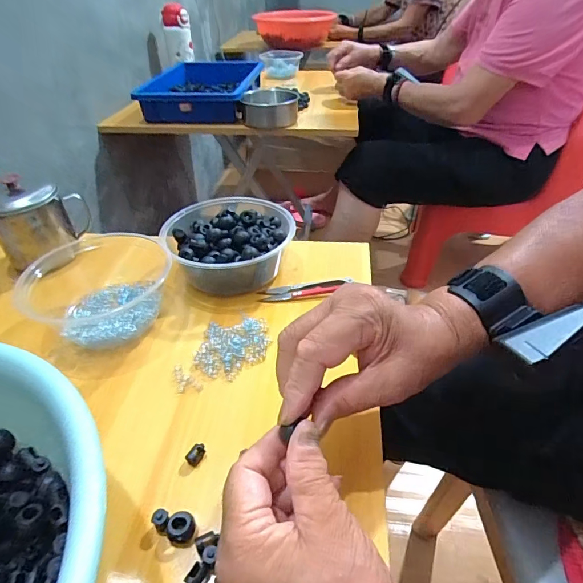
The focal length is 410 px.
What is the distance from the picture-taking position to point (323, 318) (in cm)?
24.4

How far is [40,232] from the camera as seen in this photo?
0.458 meters

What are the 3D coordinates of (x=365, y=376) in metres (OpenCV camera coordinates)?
(0.044, 0.050, 0.240)

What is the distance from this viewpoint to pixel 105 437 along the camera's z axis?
12.48 inches

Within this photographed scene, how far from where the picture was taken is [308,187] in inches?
62.39

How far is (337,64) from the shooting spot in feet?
3.565

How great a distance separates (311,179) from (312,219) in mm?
177

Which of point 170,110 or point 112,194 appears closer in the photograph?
point 170,110

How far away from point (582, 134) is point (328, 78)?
69.5 centimetres

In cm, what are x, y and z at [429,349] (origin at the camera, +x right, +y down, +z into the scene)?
(8.5, 3.6, 25.1)

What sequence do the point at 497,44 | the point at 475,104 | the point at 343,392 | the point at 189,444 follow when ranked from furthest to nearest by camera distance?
the point at 475,104 → the point at 497,44 → the point at 189,444 → the point at 343,392

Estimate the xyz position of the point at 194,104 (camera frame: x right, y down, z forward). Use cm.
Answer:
(-21.0, -40.3, 87.7)

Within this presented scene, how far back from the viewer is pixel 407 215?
1525mm

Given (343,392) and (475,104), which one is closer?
(343,392)

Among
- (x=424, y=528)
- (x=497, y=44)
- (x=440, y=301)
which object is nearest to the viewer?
(x=440, y=301)

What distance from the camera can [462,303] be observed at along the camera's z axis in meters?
0.275

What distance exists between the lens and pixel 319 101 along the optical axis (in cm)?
105.3

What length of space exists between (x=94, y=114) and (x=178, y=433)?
0.867 meters

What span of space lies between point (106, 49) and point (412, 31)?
51.42 inches

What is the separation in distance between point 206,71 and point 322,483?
1179 mm

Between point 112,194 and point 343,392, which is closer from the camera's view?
point 343,392

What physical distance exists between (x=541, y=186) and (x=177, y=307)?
94.3 cm

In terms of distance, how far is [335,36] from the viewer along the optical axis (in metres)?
1.743
